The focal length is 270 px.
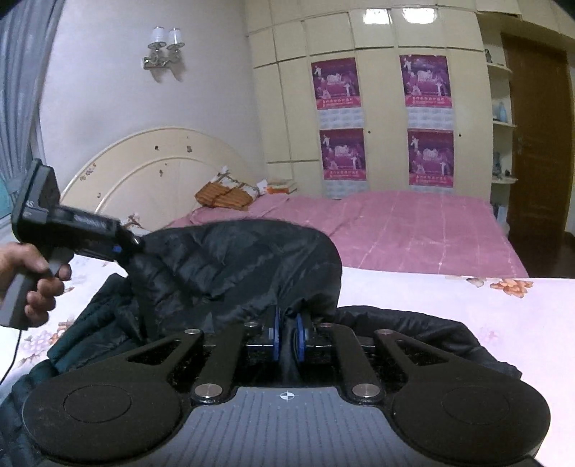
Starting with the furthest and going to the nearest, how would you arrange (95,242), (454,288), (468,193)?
(468,193), (454,288), (95,242)

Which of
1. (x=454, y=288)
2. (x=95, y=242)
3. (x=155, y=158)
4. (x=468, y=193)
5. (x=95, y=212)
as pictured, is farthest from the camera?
(x=468, y=193)

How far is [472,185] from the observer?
174.9 centimetres

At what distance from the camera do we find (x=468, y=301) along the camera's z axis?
320mm

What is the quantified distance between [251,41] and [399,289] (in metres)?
2.561

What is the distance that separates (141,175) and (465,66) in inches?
93.05

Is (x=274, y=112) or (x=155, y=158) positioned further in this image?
(x=274, y=112)

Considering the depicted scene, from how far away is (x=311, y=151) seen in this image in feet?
7.354

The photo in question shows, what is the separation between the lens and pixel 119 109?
1160mm

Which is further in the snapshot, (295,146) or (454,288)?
(295,146)

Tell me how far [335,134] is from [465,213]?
50.46 inches

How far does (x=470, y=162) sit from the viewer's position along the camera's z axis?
1.678m

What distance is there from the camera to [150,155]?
137.0 cm

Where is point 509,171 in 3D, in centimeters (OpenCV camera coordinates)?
(205.6, -73.8, 181.8)

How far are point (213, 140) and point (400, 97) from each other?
1462 mm

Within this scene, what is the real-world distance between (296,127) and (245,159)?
1.746ft

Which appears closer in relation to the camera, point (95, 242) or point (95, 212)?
point (95, 242)

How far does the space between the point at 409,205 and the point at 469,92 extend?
3.737ft

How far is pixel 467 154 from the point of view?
65.52 inches

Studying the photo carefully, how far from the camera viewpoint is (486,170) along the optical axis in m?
1.637

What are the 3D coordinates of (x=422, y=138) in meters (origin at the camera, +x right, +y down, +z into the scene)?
(1.031, -0.868, 1.788)

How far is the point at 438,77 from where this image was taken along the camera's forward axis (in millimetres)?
1485

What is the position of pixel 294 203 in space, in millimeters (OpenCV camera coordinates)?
(29, -323, 1842)
